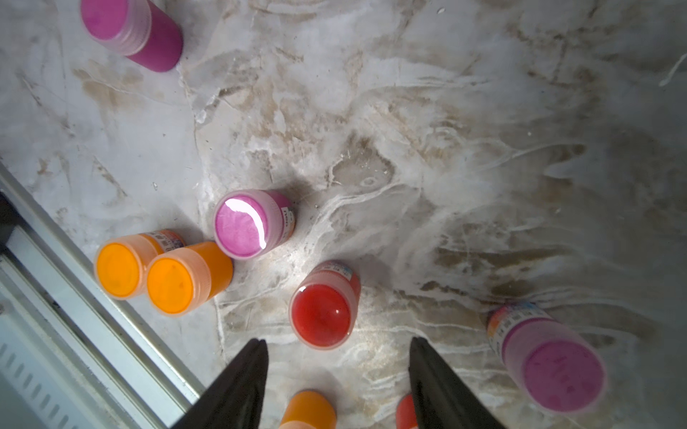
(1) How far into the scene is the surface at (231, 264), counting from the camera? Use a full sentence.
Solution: Relative to the camera, the surface at (231, 264) sits at a depth of 15.7 centimetres.
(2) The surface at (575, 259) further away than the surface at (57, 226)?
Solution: No
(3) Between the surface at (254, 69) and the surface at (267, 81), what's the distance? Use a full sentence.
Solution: The actual distance between the surface at (254, 69) and the surface at (267, 81) is close to 1.1 centimetres.
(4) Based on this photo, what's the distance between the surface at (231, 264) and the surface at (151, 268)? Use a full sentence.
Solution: As the crow flies, the surface at (231, 264) to the surface at (151, 268) is 4.1 centimetres.
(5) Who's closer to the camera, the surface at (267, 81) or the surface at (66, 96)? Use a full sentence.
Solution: Between the surface at (267, 81) and the surface at (66, 96), the lens is nearest to the surface at (267, 81).
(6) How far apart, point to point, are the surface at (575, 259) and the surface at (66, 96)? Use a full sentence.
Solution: In the real scene, the surface at (575, 259) and the surface at (66, 96) are separated by 33.8 centimetres, point to point.
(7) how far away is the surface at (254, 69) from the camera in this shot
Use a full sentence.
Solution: The surface at (254, 69) sits 14.7 centimetres from the camera.
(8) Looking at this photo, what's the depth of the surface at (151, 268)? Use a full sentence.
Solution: The depth of the surface at (151, 268) is 13.1 centimetres.
